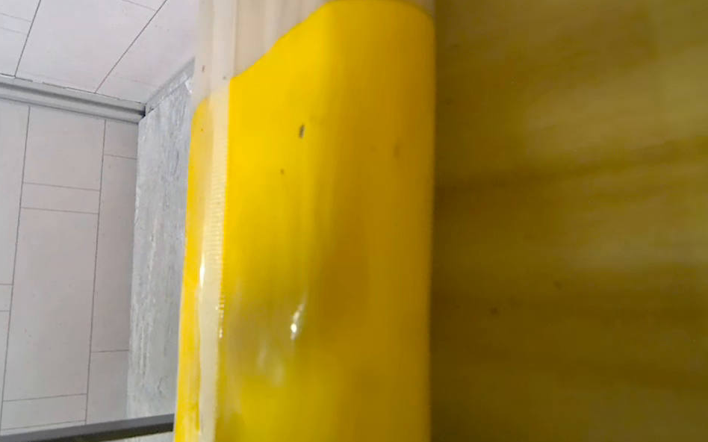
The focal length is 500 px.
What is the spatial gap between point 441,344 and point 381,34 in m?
0.06

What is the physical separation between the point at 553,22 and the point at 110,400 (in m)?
0.88

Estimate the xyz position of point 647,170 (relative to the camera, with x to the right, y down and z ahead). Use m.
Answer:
(0.040, -0.007, 0.078)

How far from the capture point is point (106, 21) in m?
0.58

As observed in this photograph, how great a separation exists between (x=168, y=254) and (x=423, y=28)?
0.65 metres

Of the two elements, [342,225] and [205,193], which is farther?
[205,193]

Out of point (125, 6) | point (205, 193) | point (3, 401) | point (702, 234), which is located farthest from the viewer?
point (3, 401)

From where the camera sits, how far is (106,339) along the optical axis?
0.79m

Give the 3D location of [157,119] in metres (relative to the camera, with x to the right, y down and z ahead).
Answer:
(-0.309, -0.146, 0.736)

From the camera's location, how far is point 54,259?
2.440 ft

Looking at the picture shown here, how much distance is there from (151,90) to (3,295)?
377mm

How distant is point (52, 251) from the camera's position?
0.74 m

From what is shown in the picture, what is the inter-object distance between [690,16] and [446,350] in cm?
6.1

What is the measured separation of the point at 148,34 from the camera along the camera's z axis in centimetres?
61.8

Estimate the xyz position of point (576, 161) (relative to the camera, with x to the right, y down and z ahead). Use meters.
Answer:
(0.033, -0.009, 0.085)

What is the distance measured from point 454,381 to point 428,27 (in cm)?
6.0

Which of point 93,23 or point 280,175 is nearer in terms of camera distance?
point 280,175

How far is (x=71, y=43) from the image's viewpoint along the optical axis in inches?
24.45

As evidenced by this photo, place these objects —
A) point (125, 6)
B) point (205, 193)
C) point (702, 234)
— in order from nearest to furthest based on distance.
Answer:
1. point (702, 234)
2. point (205, 193)
3. point (125, 6)

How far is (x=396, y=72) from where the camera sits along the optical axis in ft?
0.27

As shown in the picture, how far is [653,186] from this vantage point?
0.08m

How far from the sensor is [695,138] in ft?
0.24

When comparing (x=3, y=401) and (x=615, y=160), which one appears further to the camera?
(x=3, y=401)
